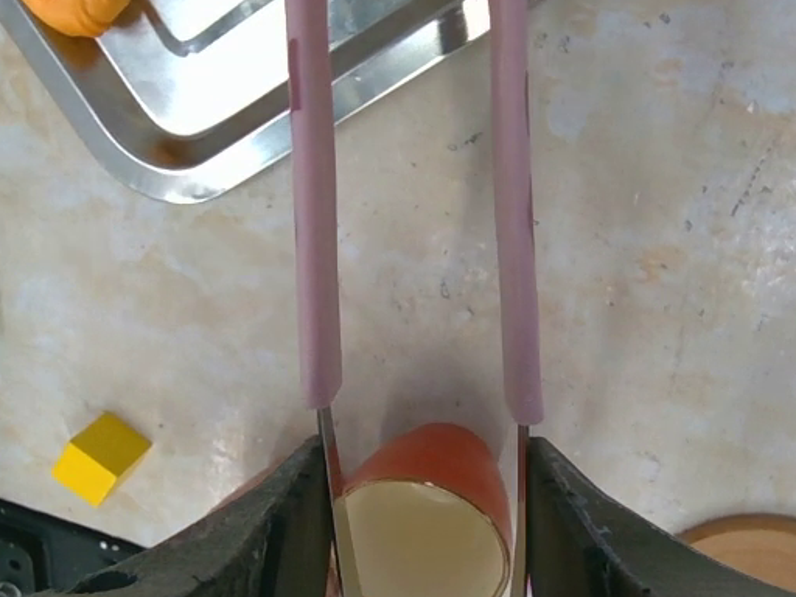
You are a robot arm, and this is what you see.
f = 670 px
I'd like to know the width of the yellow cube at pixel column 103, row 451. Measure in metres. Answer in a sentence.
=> The breadth of the yellow cube at pixel column 103, row 451 is about 0.034 m.
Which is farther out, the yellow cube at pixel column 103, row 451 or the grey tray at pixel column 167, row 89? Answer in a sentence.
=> When the yellow cube at pixel column 103, row 451 and the grey tray at pixel column 167, row 89 are compared by camera distance, the farther is the yellow cube.
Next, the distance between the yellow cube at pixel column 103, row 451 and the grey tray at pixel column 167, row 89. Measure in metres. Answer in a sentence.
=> The segment joining the yellow cube at pixel column 103, row 451 and the grey tray at pixel column 167, row 89 has a length of 0.151 m.
